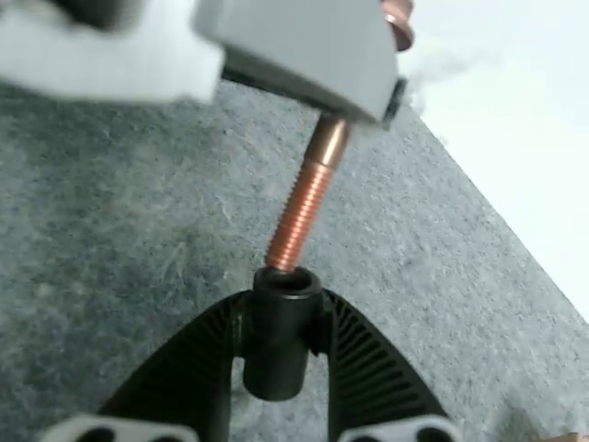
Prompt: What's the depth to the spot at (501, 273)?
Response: 37.0 cm.

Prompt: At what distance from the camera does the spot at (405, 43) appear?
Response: 10.2 cm.

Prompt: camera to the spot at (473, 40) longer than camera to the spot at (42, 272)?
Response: Yes.

